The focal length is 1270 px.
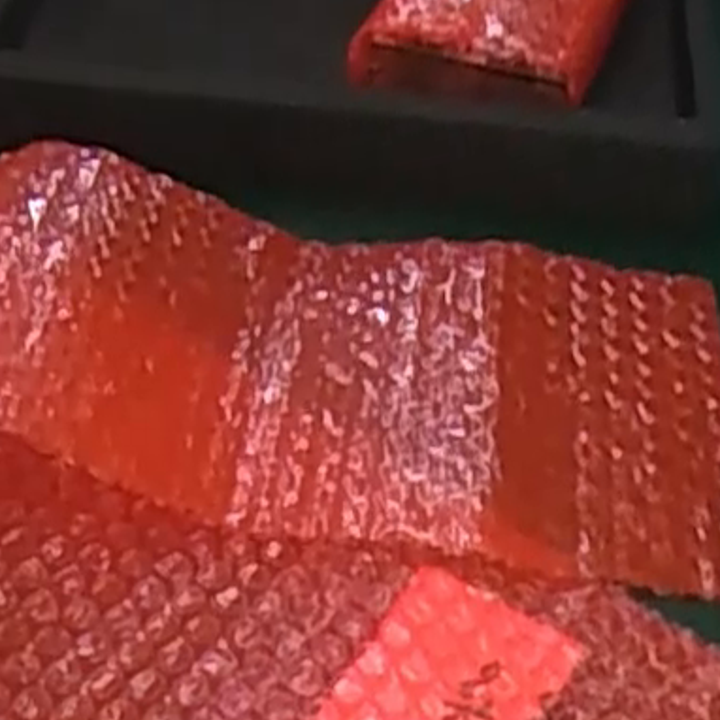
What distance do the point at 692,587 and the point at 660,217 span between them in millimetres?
165

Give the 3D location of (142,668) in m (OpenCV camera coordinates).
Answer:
(-0.058, 0.082, 0.331)

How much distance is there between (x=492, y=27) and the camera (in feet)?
1.606

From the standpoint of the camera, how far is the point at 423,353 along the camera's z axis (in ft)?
1.364

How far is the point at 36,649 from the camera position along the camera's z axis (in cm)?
33.5

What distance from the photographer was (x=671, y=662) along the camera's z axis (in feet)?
1.129

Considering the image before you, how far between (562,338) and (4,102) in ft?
0.760

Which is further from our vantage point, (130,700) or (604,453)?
(604,453)

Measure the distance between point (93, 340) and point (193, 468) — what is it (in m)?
0.051

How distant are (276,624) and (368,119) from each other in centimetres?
21.1

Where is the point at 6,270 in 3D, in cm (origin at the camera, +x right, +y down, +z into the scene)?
(-10.9, -2.8, 38.5)

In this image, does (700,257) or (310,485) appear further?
(700,257)

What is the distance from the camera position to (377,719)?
1.068 ft

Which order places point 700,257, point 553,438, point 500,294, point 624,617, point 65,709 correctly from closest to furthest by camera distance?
1. point 65,709
2. point 624,617
3. point 553,438
4. point 500,294
5. point 700,257

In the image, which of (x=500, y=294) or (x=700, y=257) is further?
(x=700, y=257)

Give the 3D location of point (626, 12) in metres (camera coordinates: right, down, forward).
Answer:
(0.105, -0.138, 0.525)

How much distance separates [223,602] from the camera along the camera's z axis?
1.134 ft

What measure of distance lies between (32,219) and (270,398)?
0.097 metres

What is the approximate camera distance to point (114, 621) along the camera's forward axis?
1.125 ft

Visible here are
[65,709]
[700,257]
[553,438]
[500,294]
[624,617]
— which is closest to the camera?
[65,709]

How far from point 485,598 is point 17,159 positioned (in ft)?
0.748

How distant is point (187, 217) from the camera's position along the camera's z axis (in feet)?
1.452

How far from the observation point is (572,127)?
0.487 m
